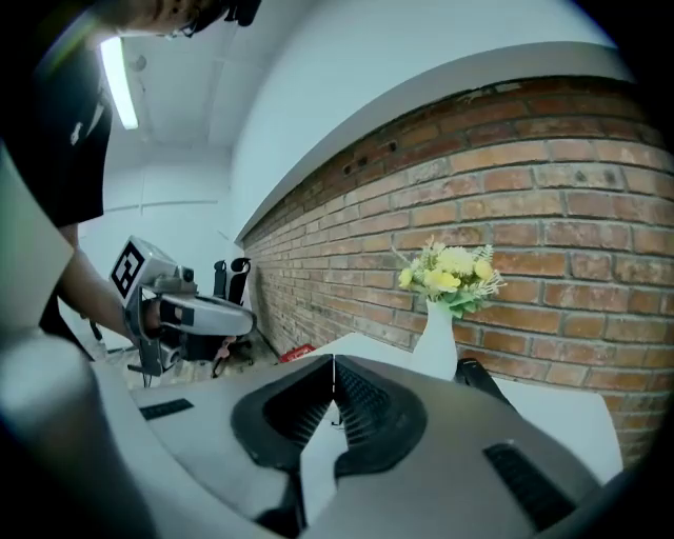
1. is the point at [400, 347] behind the point at [432, 202] depth-wise
Answer yes or no.
yes
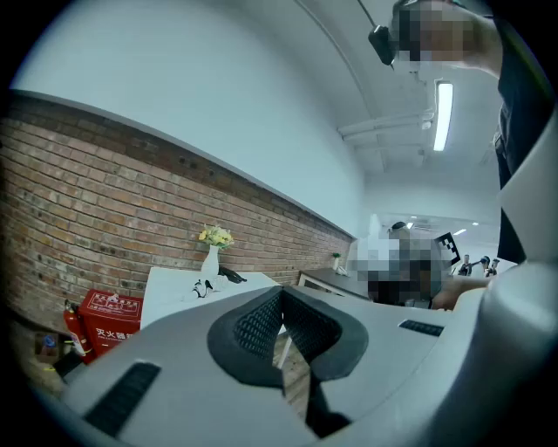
2. is the point at [344, 252] behind the point at [347, 275] depth-wise
Answer yes or no.
yes
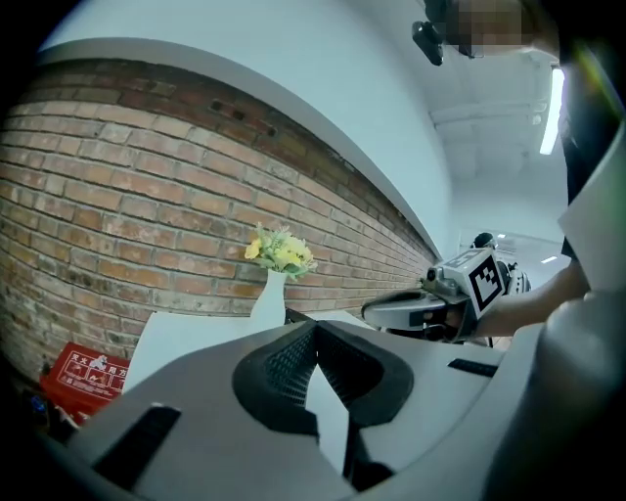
3. is the point at [235, 266] behind the point at [294, 375] depth-wise
Answer yes or no.
yes
